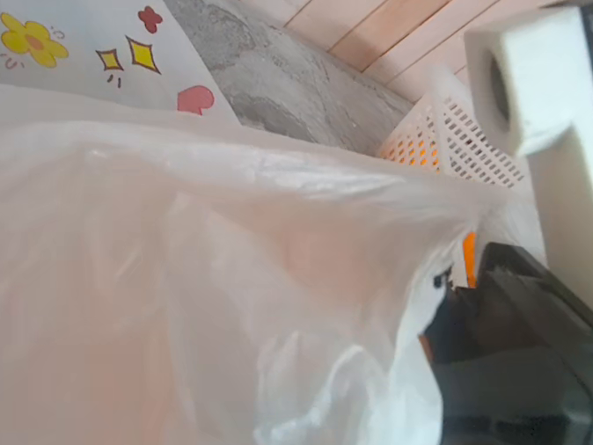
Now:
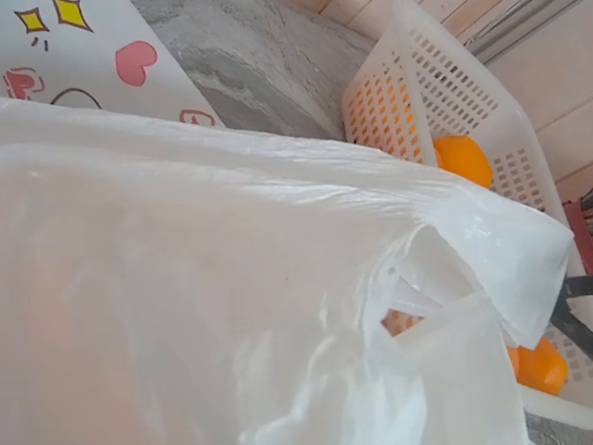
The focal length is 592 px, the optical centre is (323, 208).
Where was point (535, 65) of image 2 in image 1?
hidden
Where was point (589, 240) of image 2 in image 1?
out of view
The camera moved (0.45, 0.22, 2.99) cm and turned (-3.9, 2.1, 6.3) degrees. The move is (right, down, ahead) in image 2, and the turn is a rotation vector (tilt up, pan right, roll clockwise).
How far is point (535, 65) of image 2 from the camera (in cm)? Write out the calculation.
Match in image 1: hidden, so can't triangulate
Estimated depth ≈ 80.5 cm
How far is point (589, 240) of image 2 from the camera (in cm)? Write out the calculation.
Match in image 1: out of view, so can't triangulate
Estimated depth ≈ 62.9 cm
